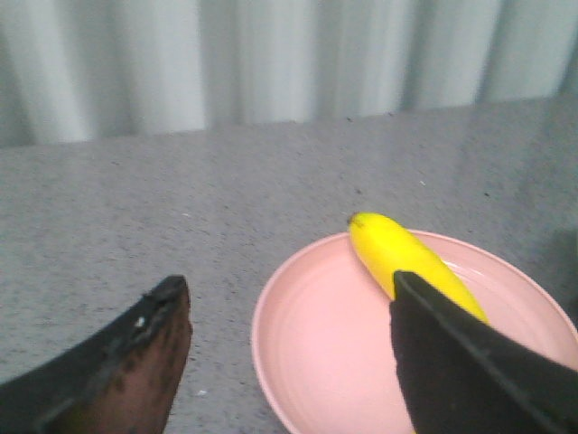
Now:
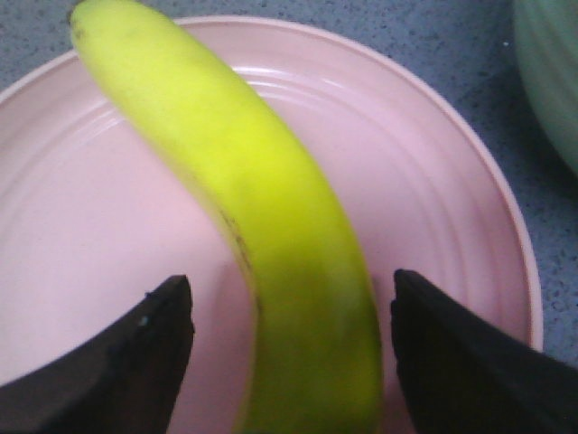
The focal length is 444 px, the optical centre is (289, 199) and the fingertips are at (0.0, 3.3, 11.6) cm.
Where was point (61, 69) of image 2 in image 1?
[337, 240]
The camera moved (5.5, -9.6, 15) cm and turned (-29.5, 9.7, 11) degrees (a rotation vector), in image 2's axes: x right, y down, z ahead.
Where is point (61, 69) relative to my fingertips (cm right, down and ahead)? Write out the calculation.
Match in image 1: (337, 240)
Lens distortion: small
Without the rotation = (337, 240) rotated by (29.5, -9.7, -11) degrees = (245, -3)
Disparity in x = 245 − 61 = 184 px
Pixels from centre = 245 − 289 = -44 px
Depth = (focal length × move right − pixels from centre × move ahead) ÷ disparity = (444 × 5.5 − (-44) × 15) ÷ 184 = (2442 − (-660)) ÷ 184 = 3102 ÷ 184 = 16.9 cm
Right of the camera ≈ -8.6 cm
Down from the camera ≈ -4.8 cm
From the fingertips = (right, down, depth) − fingertips = (-8.6, -4.8, 16.9) − (0.0, 3.3, 11.6) = (-8.6, -8.1, 5.3) cm
If I closed now, would that point be between the fingertips? no
